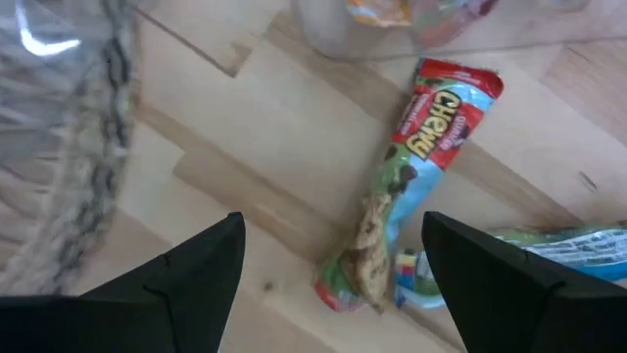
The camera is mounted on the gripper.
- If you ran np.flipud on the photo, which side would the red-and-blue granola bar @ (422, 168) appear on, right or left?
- right
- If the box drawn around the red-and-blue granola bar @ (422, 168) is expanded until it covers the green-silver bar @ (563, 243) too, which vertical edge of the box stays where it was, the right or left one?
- left
